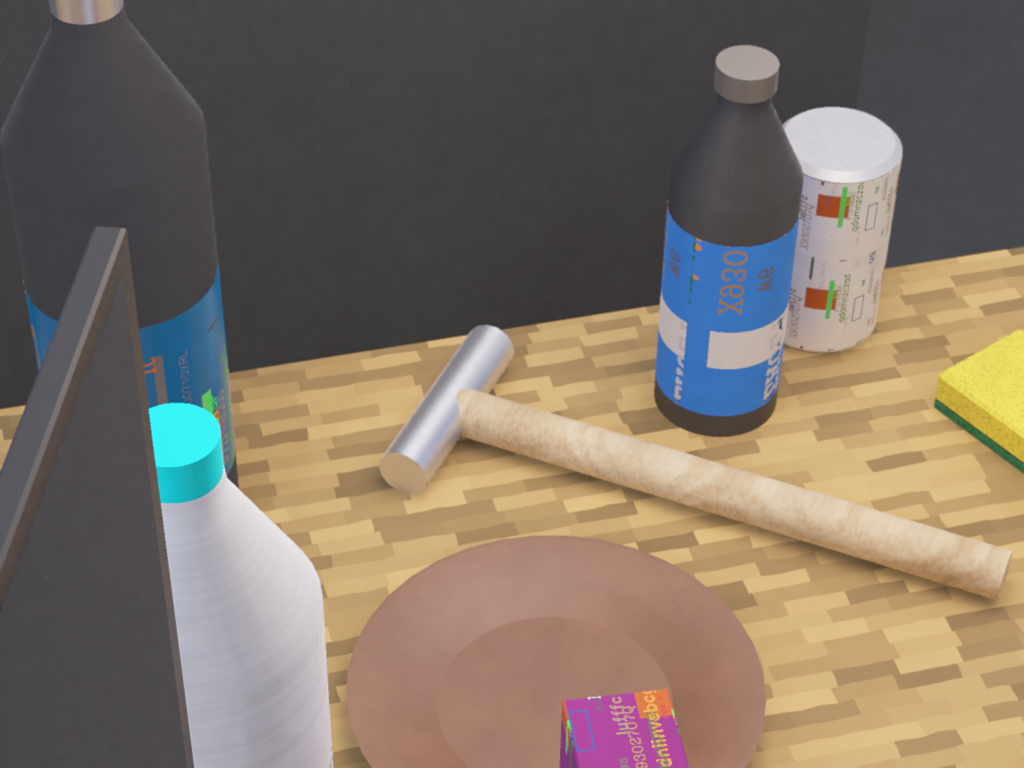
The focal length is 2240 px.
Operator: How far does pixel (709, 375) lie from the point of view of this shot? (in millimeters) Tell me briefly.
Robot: Maybe 1145mm.
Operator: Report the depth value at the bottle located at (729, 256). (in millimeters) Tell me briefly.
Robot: 1093mm, roughly.
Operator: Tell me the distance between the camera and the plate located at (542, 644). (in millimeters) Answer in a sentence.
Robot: The depth is 1055mm.
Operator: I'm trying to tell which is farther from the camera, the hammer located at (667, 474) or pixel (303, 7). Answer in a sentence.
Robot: Pixel (303, 7) is further away.
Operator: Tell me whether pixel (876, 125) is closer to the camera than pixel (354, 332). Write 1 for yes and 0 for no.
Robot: 1
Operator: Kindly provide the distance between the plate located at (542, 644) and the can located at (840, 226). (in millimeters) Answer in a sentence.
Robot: That's roughly 278mm.
